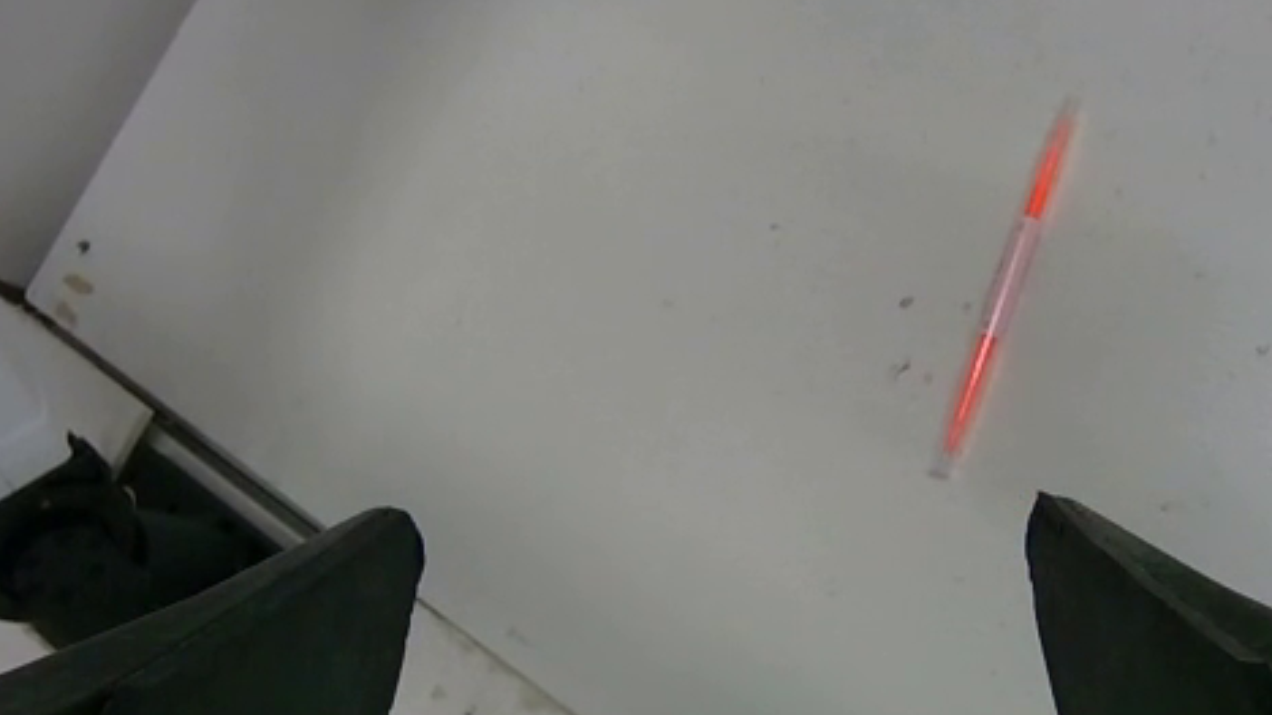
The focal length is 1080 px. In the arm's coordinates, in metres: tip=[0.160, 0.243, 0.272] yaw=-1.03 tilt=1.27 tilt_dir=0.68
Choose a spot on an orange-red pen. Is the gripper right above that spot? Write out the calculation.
Orange-red pen: at (1020, 246)
Spot straight below the gripper: (1041, 682)
Gap right in the picture ≈ 0.011 m
Gap up in the picture ≈ 0.158 m
Picture right, in the arm's axes = (cos(yaw), sin(yaw)) = (cos(-1.03), sin(-1.03)) = (0.515, -0.857)
Picture up, in the arm's axes = (-sin(yaw), cos(yaw)) = (0.857, 0.515)
Move = gap right × picture right + gap up × picture up = 0.011 × (0.515, -0.857) + 0.158 × (0.857, 0.515) = (0.141, 0.072) m
New position = tip + move = (0.160, 0.243) + (0.141, 0.072) = (0.301, 0.315) m
Length of the move = √(0.141² + 0.072²) = 0.158 m
Lined up (within 0.02 m)? 0.158 ≥ 0.02, so no
